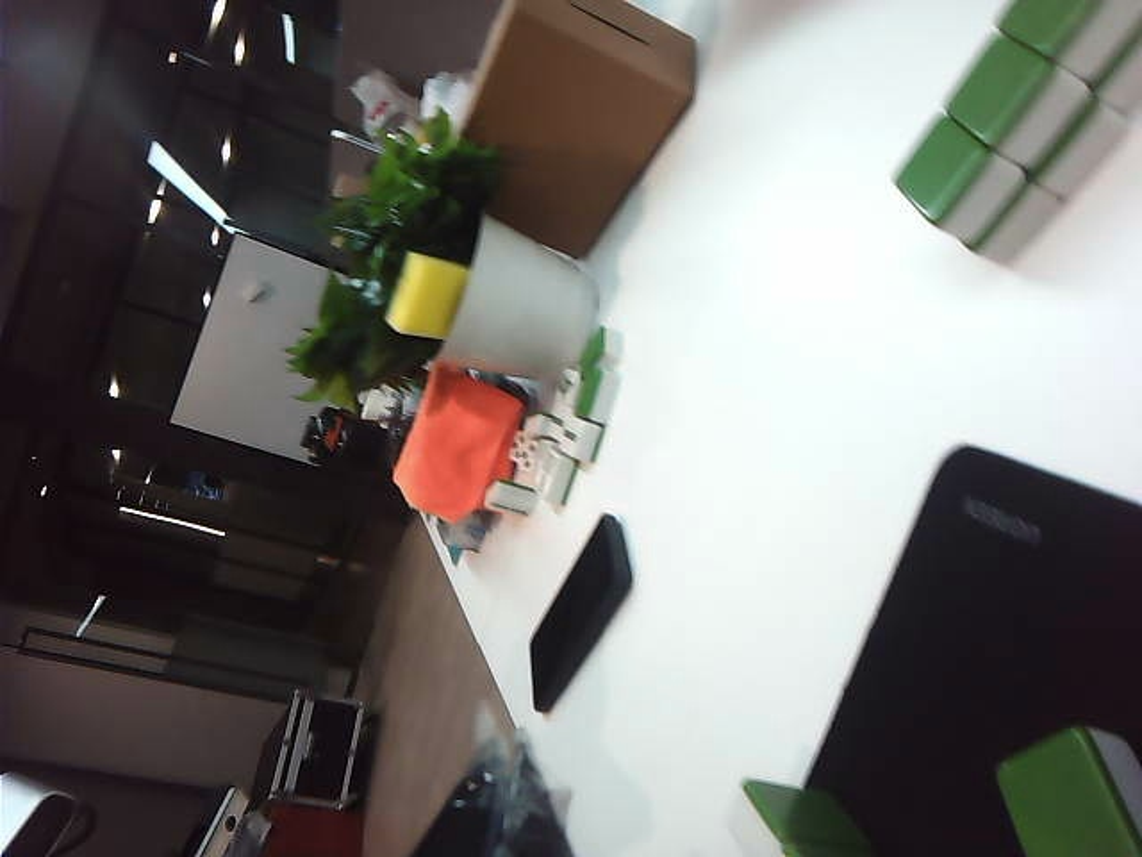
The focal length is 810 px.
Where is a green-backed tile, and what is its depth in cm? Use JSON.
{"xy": [946, 165], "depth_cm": 31.9}
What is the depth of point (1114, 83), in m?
0.29
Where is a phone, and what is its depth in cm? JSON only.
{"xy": [596, 584], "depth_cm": 58.8}
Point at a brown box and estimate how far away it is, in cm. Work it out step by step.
Location: (584, 81)
Edge pixels: (479, 70), (651, 156)
Apparent size = √((651 − 479)² + (156 − 70)²) = 192 px
Physical size ≈ 17.9 cm
Depth = focal length × physical size ÷ apparent size = 810 × 17.9 ÷ 192 = 75.5 cm
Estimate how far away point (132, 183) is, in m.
4.10
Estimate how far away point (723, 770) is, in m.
0.41
